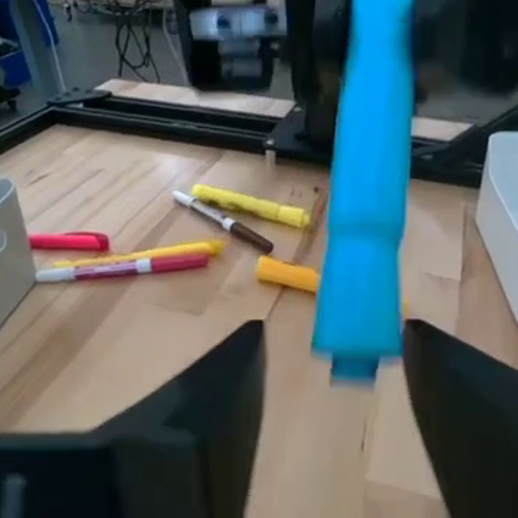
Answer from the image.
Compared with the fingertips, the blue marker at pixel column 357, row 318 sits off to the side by 0.001 m right.
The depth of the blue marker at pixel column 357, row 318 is 0.083 m.
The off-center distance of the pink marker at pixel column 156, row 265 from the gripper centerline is 0.125 m left.
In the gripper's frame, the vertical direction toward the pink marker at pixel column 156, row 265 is down.
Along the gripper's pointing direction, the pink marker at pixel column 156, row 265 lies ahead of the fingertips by 0.259 m.
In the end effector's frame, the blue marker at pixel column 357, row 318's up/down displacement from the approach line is 0.018 m up.
